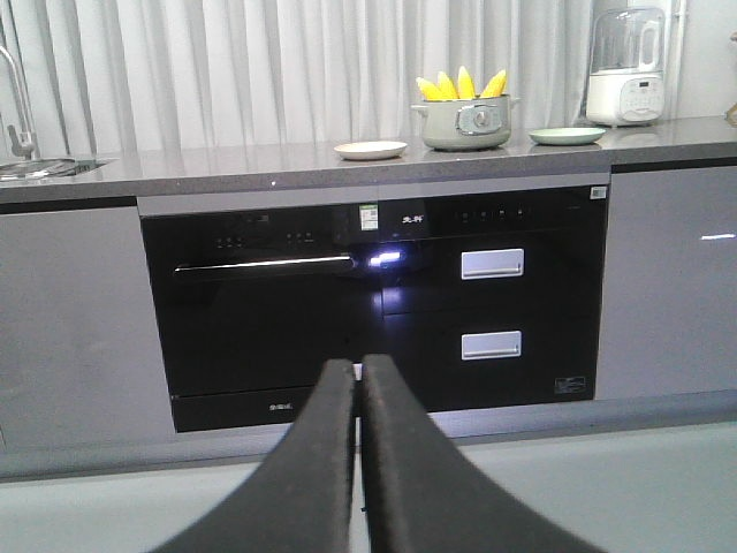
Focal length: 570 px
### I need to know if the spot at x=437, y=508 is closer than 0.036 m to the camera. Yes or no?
No.

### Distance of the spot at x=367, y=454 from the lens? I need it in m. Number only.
0.10

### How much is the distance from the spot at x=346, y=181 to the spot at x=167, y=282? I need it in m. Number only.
0.52

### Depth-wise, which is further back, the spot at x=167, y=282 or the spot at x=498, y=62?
spot at x=498, y=62

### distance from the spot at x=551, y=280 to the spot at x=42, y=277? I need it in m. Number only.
1.29

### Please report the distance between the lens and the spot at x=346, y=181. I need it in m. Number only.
1.40

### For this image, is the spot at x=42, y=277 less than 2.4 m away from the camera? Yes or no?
Yes.

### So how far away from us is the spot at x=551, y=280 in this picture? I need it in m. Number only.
1.51

